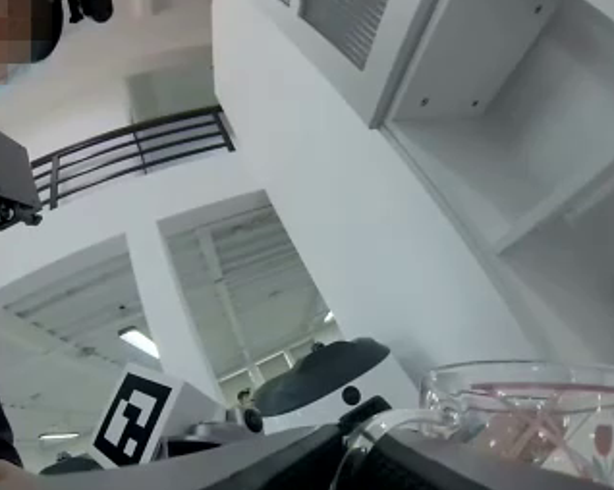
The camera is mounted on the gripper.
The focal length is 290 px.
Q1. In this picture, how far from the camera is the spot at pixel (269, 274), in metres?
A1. 3.66

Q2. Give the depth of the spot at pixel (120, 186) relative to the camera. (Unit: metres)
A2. 2.01

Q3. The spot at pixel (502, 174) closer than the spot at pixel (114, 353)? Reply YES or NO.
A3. YES.

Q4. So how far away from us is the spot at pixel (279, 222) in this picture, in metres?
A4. 2.92

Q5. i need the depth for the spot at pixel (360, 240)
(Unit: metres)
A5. 1.14

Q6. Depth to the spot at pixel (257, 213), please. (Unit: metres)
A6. 2.45

